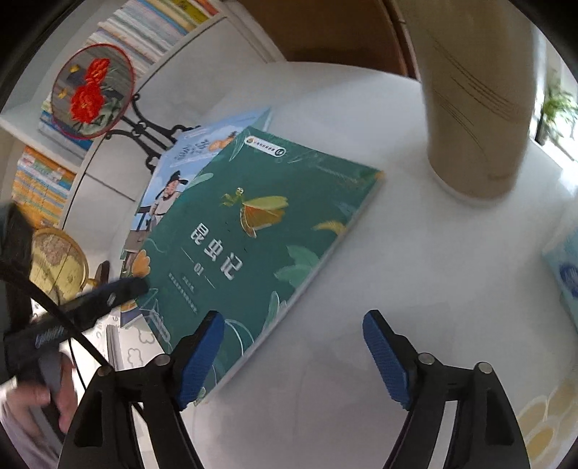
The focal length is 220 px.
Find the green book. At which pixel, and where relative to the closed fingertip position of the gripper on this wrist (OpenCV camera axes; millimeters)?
[261,237], offset (-23, -50, 28)

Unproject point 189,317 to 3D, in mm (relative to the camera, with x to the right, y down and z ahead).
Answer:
(-80, 48, 156)

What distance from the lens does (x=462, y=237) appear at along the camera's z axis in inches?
3.97

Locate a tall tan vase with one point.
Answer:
[476,119]

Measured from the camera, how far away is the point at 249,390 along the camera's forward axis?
0.133 meters

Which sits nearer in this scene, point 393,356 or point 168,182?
point 393,356

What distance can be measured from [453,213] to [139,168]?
0.570 metres

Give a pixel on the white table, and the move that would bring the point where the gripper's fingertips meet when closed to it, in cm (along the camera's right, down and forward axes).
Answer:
(414, 306), offset (6.5, -0.9, -2.5)

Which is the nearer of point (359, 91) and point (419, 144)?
point (419, 144)

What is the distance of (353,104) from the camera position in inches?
7.16

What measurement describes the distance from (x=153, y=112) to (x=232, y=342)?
19.10 inches

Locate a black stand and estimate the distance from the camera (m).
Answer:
(139,127), 0.292 m

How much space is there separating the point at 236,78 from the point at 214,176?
36.3cm

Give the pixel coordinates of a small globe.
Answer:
[58,259]

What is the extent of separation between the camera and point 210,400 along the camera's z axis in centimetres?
14.4

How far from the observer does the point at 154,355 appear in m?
0.201

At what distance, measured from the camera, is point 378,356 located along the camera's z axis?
0.084m

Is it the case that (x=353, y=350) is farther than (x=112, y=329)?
No

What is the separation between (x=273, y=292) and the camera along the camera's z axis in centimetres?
14.0

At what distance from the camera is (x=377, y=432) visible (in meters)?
0.086

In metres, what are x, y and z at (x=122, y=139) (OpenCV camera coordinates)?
(-0.371, -0.255, 0.330)

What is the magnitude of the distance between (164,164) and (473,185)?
0.351m
